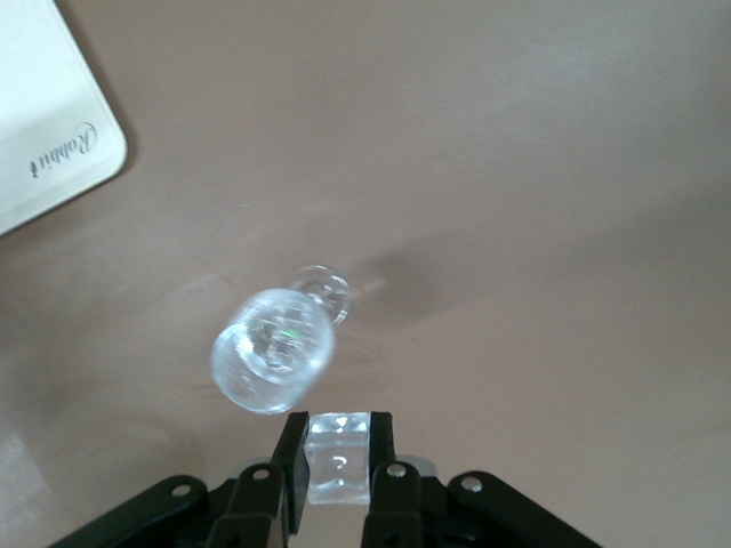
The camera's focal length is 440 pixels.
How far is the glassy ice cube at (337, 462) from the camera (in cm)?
13.8
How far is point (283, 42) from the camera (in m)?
0.430
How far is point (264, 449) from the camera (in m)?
0.511
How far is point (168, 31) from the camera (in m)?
0.435
